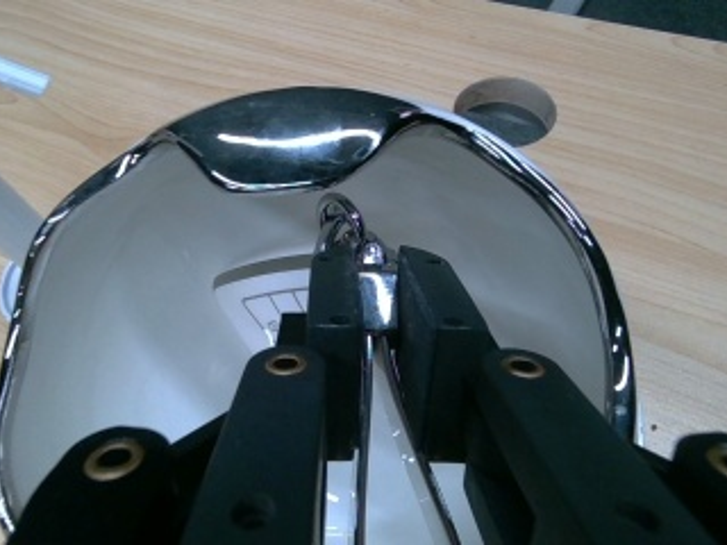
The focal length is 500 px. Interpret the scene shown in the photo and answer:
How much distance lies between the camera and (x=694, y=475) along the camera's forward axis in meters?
0.057

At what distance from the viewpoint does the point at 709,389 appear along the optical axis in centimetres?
17.9

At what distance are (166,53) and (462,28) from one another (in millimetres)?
179

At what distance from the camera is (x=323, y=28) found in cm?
29.7

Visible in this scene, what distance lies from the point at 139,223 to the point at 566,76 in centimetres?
23.2

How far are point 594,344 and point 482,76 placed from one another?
8.07 inches

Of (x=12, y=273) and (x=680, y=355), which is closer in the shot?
(x=680, y=355)

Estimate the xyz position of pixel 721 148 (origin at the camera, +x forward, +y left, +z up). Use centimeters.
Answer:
(23.0, -16.1, 5.6)

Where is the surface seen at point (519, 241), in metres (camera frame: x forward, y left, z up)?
(0.114, -0.035, 0.007)

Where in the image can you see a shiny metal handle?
(371, 298)

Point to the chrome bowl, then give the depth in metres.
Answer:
(85, 341), 0.120 metres

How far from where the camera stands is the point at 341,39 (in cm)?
29.1

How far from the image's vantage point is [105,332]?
12.6 cm

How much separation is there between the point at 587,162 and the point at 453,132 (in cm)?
15.6

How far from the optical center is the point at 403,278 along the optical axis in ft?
0.331

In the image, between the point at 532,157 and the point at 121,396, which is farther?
the point at 532,157

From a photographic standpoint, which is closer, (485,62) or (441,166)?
(441,166)

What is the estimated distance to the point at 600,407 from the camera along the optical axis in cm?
8.7

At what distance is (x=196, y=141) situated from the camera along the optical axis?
0.093 metres
